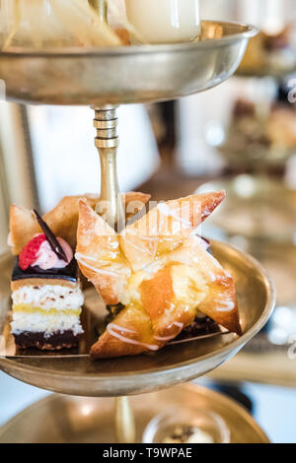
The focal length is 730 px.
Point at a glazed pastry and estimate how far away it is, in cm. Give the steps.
Pixel: (155, 276)
Opposite edges: (108, 357), (196, 195)
Span in the image = sqrt((196 - 108)^2 + (357 - 195)^2) = 184 px
True span ≈ 9.0 cm
Depth = focal length * true span / span in the image = 730 * 9.0 / 184 = 35.7 cm
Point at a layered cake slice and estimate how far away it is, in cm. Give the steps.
Pixel: (46, 294)
Opposite edges: (35, 211), (47, 349)
Span in the image = sqrt((47 - 35)^2 + (349 - 211)^2) = 139 px
True span ≈ 7.0 cm
Depth = focal length * true span / span in the image = 730 * 7.0 / 139 = 36.8 cm
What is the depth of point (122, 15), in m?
0.348
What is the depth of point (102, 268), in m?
0.349
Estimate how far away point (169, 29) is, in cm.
33.2
